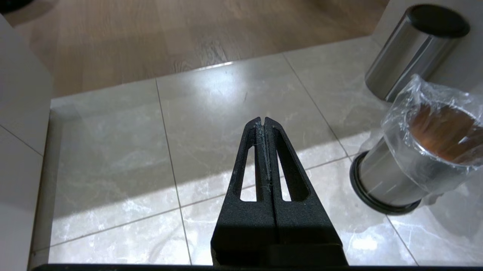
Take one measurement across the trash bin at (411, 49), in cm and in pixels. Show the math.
Actual size ≈ 20.3 cm
Endpoints: (392, 33), (434, 69)
Size in pixels = √((434 - 392)² + (69 - 33)²) = 55 px
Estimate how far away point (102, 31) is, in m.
1.322
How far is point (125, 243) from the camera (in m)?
0.709
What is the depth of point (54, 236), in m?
0.721
